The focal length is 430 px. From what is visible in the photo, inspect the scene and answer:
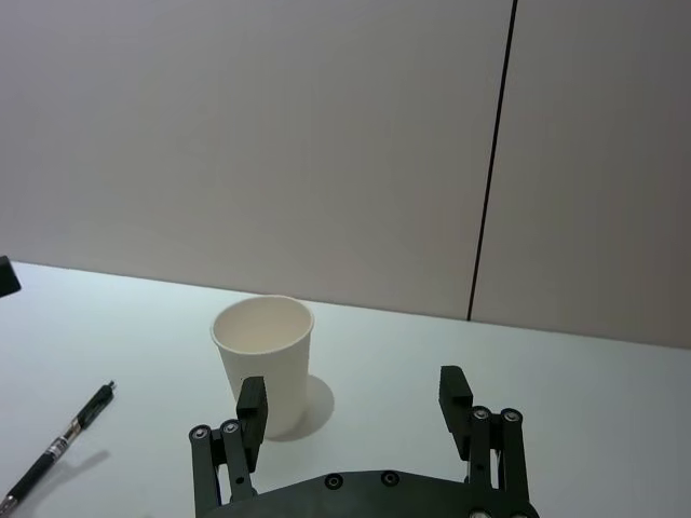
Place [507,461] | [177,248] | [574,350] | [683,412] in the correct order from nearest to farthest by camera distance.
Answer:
1. [507,461]
2. [683,412]
3. [574,350]
4. [177,248]

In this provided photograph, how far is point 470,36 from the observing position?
0.42 m

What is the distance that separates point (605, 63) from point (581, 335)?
0.32 meters

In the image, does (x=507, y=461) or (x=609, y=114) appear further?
(x=609, y=114)

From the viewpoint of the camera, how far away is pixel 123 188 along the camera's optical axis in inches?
24.08

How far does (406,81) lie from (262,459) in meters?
0.41

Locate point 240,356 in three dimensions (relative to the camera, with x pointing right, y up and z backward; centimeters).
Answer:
(-8.3, -7.9, -34.6)

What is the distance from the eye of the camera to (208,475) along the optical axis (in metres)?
0.12

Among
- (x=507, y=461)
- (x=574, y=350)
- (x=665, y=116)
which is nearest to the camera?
(x=507, y=461)

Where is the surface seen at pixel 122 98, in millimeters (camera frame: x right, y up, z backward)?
(-285, 209, -547)

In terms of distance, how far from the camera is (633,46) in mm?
385

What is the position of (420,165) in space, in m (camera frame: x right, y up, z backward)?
(0.090, 0.108, -0.488)

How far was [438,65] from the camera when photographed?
43.5cm

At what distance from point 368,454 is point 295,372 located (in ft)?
0.37

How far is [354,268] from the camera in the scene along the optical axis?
0.57 metres

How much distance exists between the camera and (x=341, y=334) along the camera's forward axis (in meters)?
0.56

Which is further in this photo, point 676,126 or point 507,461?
point 676,126

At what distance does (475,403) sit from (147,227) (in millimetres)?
513

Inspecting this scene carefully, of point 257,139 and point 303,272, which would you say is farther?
point 303,272

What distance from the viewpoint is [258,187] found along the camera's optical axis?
21.90 inches

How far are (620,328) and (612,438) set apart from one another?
15.0cm

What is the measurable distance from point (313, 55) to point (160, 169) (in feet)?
0.88

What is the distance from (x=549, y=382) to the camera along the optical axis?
478 millimetres
